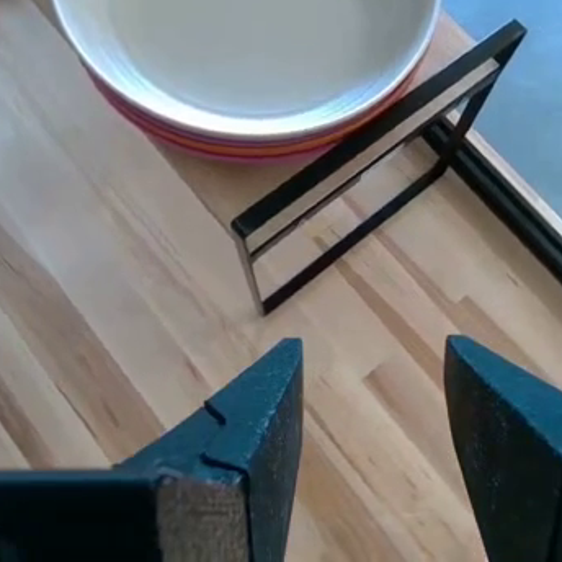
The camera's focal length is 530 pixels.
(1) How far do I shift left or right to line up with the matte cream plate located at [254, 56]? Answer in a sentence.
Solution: The sideways correction needed to align the end effector with the matte cream plate is 0.050 meters to the left.
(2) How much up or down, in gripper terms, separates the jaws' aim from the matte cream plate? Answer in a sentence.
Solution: In the tool frame, the up-or-down offset from the tool line to the matte cream plate is 0.063 meters up.
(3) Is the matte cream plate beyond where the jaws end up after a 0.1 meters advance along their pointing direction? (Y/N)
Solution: Y.
